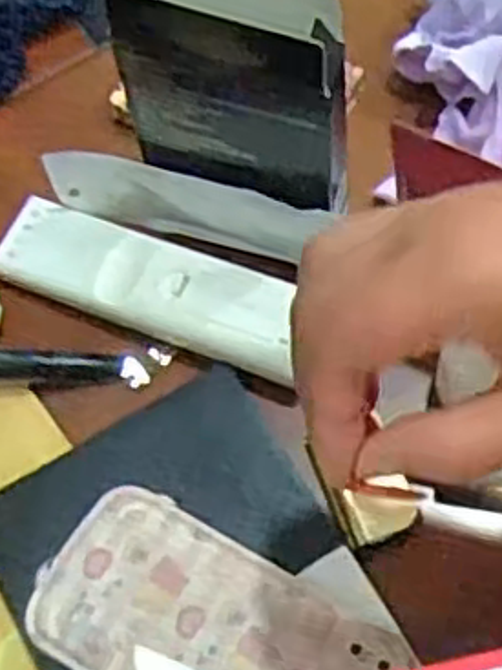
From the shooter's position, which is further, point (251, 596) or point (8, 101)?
point (8, 101)

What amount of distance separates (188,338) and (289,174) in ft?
0.314

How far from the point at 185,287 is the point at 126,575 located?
145 mm

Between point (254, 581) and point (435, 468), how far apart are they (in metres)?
0.195

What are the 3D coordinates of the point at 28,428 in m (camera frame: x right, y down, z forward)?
(-0.110, 0.046, 0.536)

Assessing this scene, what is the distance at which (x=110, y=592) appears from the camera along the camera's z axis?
1.532ft

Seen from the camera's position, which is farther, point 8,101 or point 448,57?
point 8,101

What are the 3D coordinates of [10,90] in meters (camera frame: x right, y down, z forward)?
(-0.138, -0.141, 0.626)

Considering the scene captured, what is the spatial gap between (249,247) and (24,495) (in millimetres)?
170

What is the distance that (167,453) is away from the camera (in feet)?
1.722

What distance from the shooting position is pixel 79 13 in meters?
0.631

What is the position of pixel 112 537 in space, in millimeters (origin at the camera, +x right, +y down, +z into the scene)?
(-61, 91, 478)

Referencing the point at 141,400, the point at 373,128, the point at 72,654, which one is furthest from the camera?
the point at 373,128

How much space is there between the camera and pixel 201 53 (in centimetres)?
48.9

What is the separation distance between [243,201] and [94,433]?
0.450 feet

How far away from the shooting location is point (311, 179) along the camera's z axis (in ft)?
1.676

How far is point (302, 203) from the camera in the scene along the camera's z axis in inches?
20.36

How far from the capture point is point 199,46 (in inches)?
19.12

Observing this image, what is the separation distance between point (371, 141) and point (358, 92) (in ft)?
0.093

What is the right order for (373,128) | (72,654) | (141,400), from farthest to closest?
(373,128), (141,400), (72,654)

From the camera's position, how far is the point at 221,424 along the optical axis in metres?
0.529

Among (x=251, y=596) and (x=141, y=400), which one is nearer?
(x=251, y=596)

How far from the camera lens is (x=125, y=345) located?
554 millimetres
